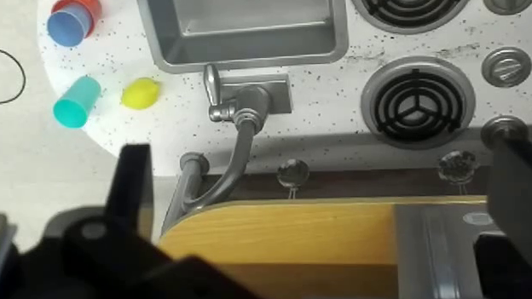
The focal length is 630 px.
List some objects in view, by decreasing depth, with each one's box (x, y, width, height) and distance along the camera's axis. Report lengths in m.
yellow lemon: [121, 78, 39, 32]; 0.814 m
blue cup: [53, 76, 48, 53]; 0.804 m
black coil burner: [370, 68, 96, 77]; 0.769 m
metal faucet: [162, 65, 110, 167]; 0.757 m
blue cup: [47, 3, 46, 45]; 0.740 m

